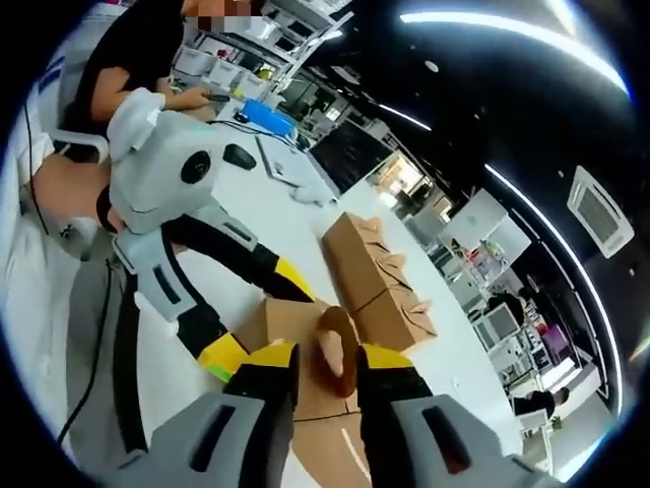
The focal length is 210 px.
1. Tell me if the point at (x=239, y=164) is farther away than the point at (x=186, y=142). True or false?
true
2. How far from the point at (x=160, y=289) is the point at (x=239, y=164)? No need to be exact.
approx. 44 cm
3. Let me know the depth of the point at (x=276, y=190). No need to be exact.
approx. 50 cm
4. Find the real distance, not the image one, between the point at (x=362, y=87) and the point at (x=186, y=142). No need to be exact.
approx. 570 cm
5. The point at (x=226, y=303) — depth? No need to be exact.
approx. 22 cm
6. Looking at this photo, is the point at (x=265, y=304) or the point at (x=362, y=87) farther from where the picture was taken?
the point at (x=362, y=87)
